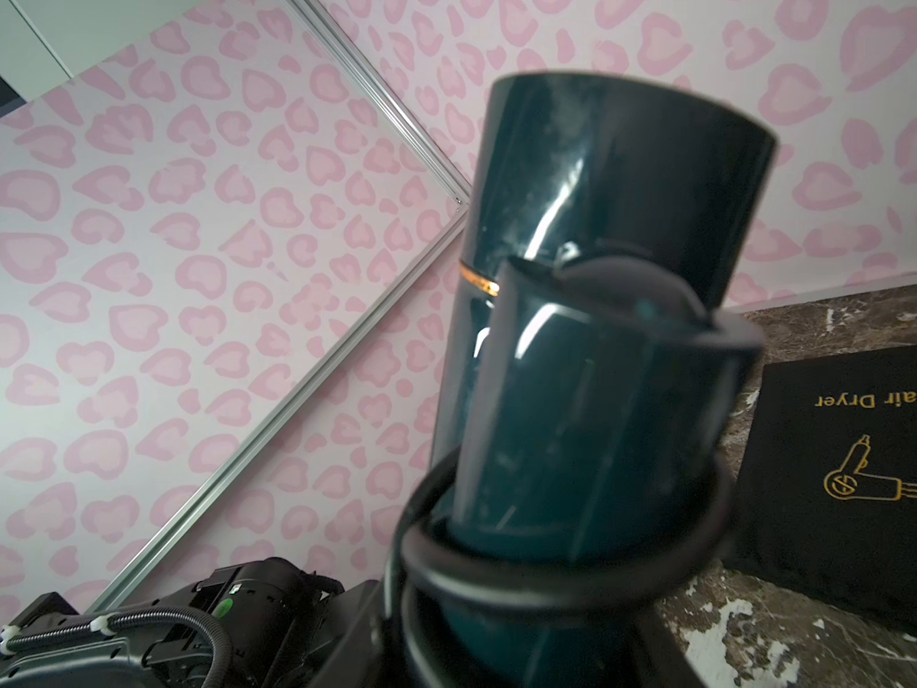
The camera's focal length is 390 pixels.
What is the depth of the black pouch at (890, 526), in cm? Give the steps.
Physical span ≈ 24.1 cm
Edges: (890, 349), (890, 623)
Span in the image = 623 - 349 = 274 px
Distance from the camera = focal length * physical span / span in the image = 390 * 24.1 / 274 = 34.3 cm
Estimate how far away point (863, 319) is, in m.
0.449
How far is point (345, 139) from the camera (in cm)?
76.3
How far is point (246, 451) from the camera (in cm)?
63.2
